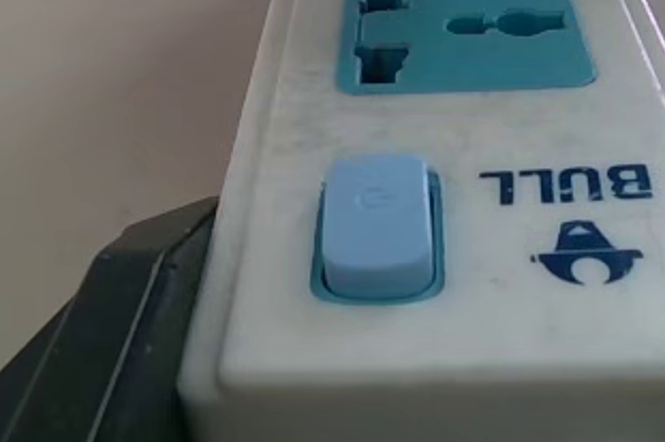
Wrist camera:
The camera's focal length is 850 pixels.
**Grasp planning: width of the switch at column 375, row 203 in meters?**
0.011

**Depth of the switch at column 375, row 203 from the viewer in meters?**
0.084

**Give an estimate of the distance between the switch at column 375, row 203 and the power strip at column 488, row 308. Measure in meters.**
0.016

